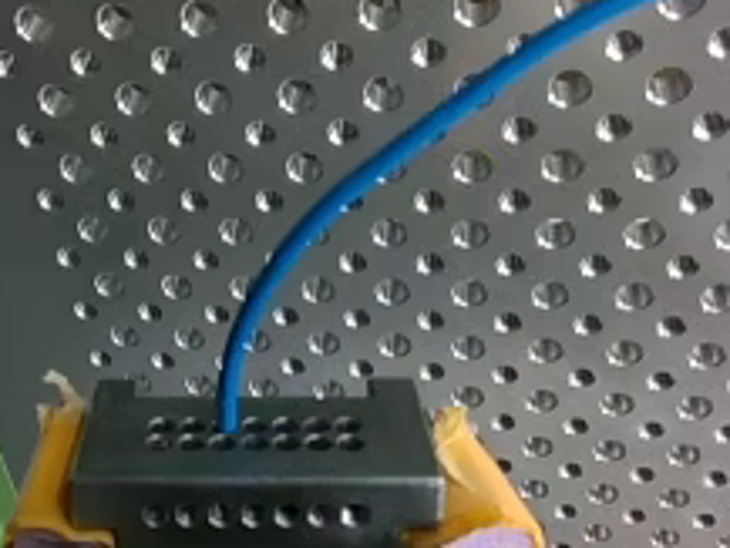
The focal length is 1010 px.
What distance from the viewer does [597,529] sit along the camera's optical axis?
33.8 cm

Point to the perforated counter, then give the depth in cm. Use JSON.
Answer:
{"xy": [698, 374], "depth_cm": 28.4}

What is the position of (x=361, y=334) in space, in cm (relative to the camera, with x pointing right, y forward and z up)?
(-0.1, 28.7, -1.7)

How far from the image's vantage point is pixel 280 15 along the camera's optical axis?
0.227 metres

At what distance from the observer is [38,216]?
10.61 inches

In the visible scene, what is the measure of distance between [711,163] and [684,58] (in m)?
0.028

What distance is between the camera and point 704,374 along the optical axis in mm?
284

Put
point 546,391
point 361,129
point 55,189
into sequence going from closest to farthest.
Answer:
1. point 361,129
2. point 55,189
3. point 546,391

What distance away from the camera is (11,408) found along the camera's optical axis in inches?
12.82

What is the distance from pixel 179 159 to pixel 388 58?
5.9cm

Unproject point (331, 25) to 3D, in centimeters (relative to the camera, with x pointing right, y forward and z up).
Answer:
(-0.8, 22.5, 5.5)

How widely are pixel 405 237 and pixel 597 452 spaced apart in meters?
0.097

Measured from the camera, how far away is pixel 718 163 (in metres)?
0.242

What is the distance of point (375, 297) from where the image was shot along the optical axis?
277mm

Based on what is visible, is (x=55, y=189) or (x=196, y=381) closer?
(x=55, y=189)

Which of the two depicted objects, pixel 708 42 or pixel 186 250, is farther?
pixel 186 250

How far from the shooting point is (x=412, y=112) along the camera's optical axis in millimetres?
239

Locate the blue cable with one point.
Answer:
(408, 146)

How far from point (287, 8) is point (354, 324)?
0.314 feet
